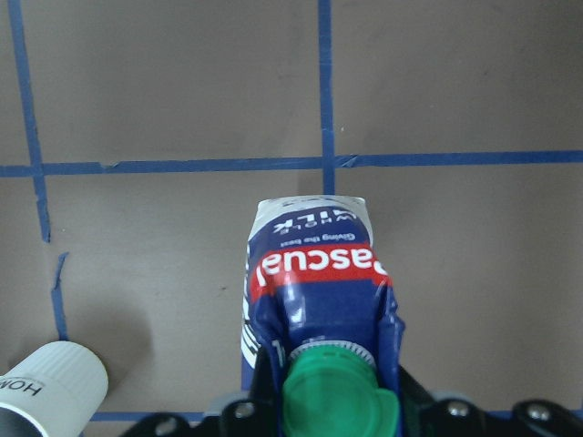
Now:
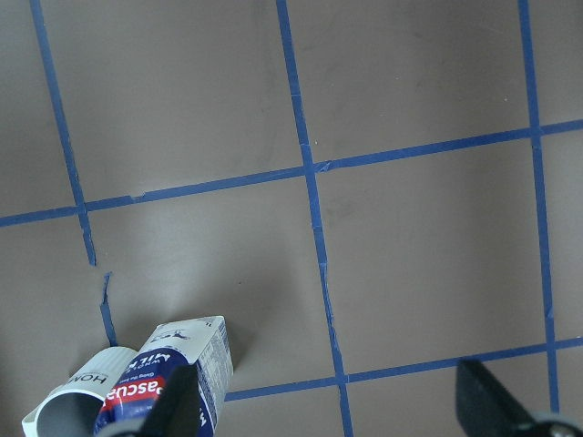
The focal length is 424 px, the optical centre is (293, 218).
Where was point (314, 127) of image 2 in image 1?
[343, 110]
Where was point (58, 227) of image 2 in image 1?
[8, 189]
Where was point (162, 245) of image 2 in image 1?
[133, 229]
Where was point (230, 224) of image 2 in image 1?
[220, 216]
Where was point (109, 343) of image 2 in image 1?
[58, 337]
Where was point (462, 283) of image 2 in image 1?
[493, 326]
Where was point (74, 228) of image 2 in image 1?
[26, 192]
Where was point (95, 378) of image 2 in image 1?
[27, 386]
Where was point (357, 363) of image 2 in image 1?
hidden
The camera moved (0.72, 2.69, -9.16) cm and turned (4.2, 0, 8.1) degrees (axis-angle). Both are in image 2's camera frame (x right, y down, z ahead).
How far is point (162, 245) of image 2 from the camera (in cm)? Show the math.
Match in image 1: (133, 229)
Lens distortion: small
With the camera's turn undone = (133, 229) rotated by (-4.2, 0, -8.1) degrees = (137, 283)
Disparity in y = 283 − 245 = 38 px
Pixels from centre = 283 − 218 = 65 px
Depth = (focal length × move down − pixels from centre × move ahead) / disparity = (424 × 2.69 − 65 × (-9.16)) / 38 = (1140.56 − (-595.4)) / 38 = 1735.96 / 38 = 45.7 cm
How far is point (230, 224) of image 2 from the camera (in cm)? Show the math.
Match in image 1: (220, 216)
Lens distortion: small
With the camera's turn undone = (220, 216) rotated by (-4.2, 0, -8.1) degrees = (222, 257)
Disparity in y = 257 − 224 = 33 px
Pixels from centre = 257 − 218 = 39 px
Depth = (focal length × move down − pixels from centre × move ahead) / disparity = (424 × 2.69 − 39 × (-9.16)) / 33 = (1140.56 − (-357.24)) / 33 = 1497.8 / 33 = 45.4 cm
